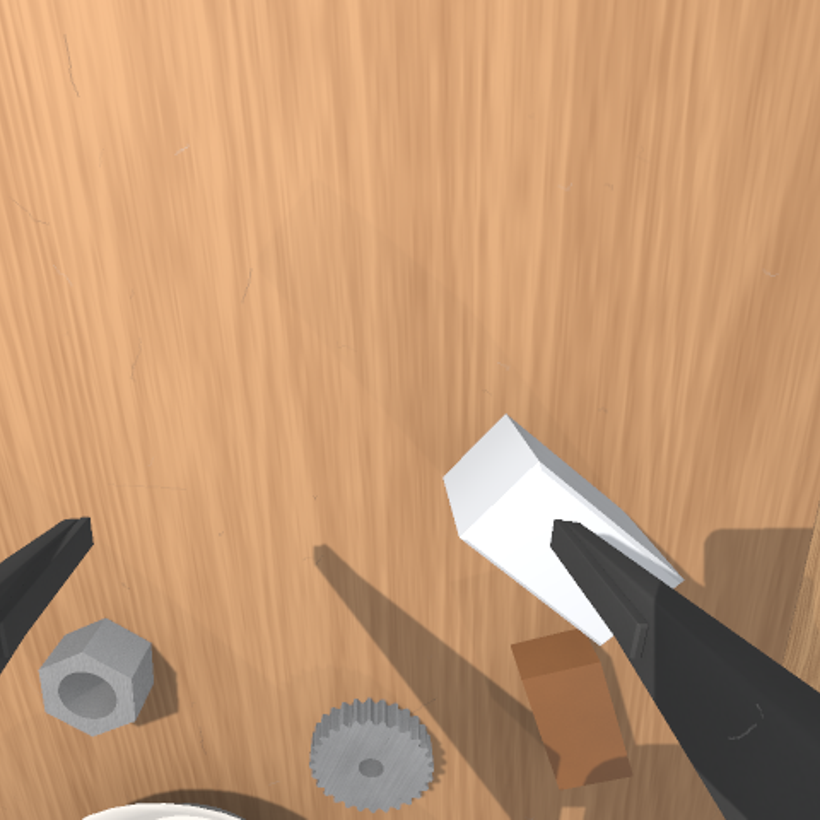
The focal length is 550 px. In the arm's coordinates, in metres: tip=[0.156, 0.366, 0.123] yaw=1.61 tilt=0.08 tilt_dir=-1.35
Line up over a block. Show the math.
Block: pixel (523, 509)
Where the gripper would land: (342, 419)
Offset right in the picture ≈ 0.055 m
Offset up in the picture ≈ -0.010 m
Picture right, in the arm's axes = (cos(yaw), sin(yaw)) = (cos(1.61), sin(1.61)) = (-0.039, 0.999)
Picture up, in the arm's axes = (-sin(yaw), cos(yaw)) = (-0.999, -0.039)
Move = offset right * picture right + offset up * picture up = 0.055 * (-0.039, 0.999) + (-0.010) * (-0.999, -0.039) = (0.008, 0.055) m
Target = tip + move = (0.156, 0.366) + (0.008, 0.055) = (0.164, 0.421) m
Distance to move = sqrt(0.008^2 + 0.055^2) = 0.056 m
Lined up before moving (within 0.02 m)? 0.056 >= 0.02, so no
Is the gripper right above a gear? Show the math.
Gear: pixel (378, 740)
Where the gripper would land: (342, 419)
Offset right in the picture ≈ 0.020 m
Offset up in the picture ≈ -0.140 m
Picture right, in the arm's axes = (cos(yaw), sin(yaw)) = (cos(1.61), sin(1.61)) = (-0.039, 0.999)
Picture up, in the arm's axes = (-sin(yaw), cos(yaw)) = (-0.999, -0.039)
Move = offset right * picture right + offset up * picture up = 0.020 * (-0.039, 0.999) + (-0.140) * (-0.999, -0.039) = (0.139, 0.025) m
Target = tip + move = (0.156, 0.366) + (0.139, 0.025) = (0.295, 0.391) m
Distance to move = sqrt(0.139^2 + 0.025^2) = 0.141 m
Lined up (within 0.02 m)? 0.141 >= 0.02, so no
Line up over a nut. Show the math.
Nut: pixel (89, 692)
Where the gripper would land: (342, 419)
Offset right in the picture ≈ -0.106 m
Offset up in the picture ≈ -0.128 m
Picture right, in the arm's axes = (cos(yaw), sin(yaw)) = (cos(1.61), sin(1.61)) = (-0.039, 0.999)
Picture up, in the arm's axes = (-sin(yaw), cos(yaw)) = (-0.999, -0.039)
Move = offset right * picture right + offset up * picture up = -0.106 * (-0.039, 0.999) + (-0.128) * (-0.999, -0.039) = (0.132, -0.101) m
Target = tip + move = (0.156, 0.366) + (0.132, -0.101) = (0.288, 0.265) m
Distance to move = sqrt(0.132^2 + (-0.101)^2) = 0.166 m
Lined up before moving (within 0.02 m)? 0.166 >= 0.02, so no
